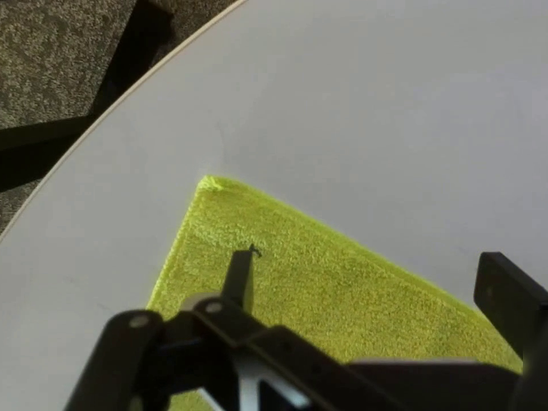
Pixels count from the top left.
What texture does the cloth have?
The cloth has a fuzzy, towel-like texture.
What is the depth value of the flat cloth at (342,297)?
Approximately 252mm.
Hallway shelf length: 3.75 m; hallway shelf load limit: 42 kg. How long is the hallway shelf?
3.75 m
In terms of distance to the camera, which is greater: point (267,379) or the table at (406,115)?
The table at (406,115) sits farther back.
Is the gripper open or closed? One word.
Open
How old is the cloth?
I can't tell the cloth's age from the photo.
